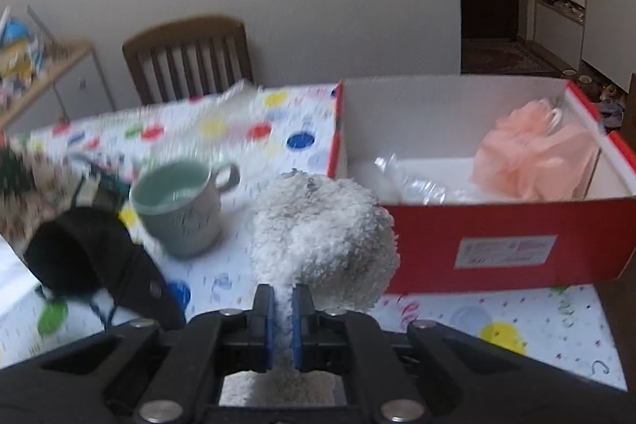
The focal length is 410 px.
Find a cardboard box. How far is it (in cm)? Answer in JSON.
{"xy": [434, 121], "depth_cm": 44.3}
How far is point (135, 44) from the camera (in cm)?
125.0
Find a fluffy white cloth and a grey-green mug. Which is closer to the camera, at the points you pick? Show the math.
Fluffy white cloth: pixel (321, 233), depth ~ 15.0 cm
Grey-green mug: pixel (193, 203), depth ~ 37.2 cm
Comparison: 15.0 < 37.2
Closer to the camera: fluffy white cloth
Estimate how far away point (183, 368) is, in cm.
7.0
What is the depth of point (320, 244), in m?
0.146
